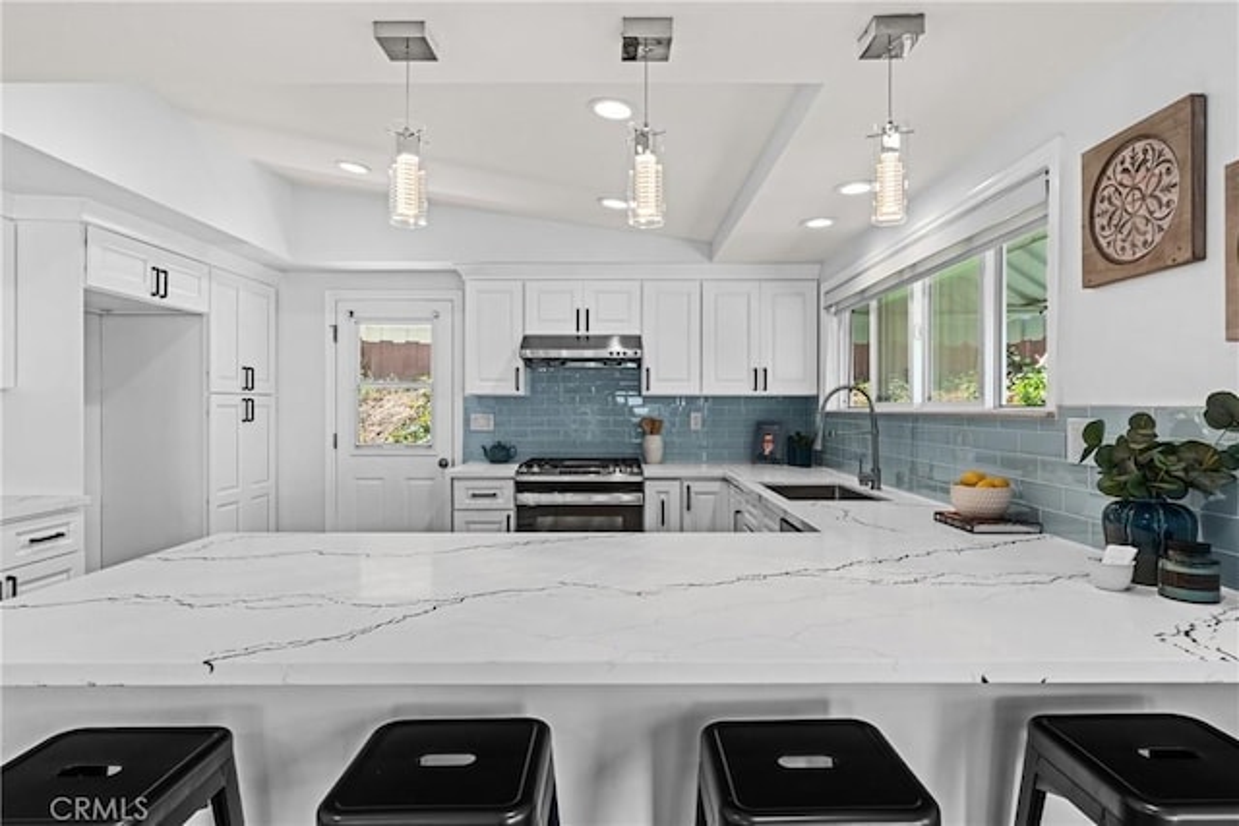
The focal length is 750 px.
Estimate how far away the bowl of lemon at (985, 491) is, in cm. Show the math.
Edge pixels: (950, 493), (1012, 493)
Real span ≈ 19.6 cm
Apparent span = 1012 − 950 = 62 px
Distance = focal length × real span / apparent span = 750 × 19.6 / 62 = 237.1 cm
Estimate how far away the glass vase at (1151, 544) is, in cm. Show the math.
Edge pixels: (1103, 535), (1199, 535)
Real span ≈ 20.4 cm
Apparent span = 1199 − 1103 = 96 px
Distance = focal length × real span / apparent span = 750 × 20.4 / 96 = 159.4 cm
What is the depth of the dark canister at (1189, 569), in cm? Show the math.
Edge pixels: (1158, 572), (1221, 572)
Real span ≈ 12.5 cm
Apparent span = 1221 − 1158 = 63 px
Distance = focal length × real span / apparent span = 750 × 12.5 / 63 = 148.8 cm
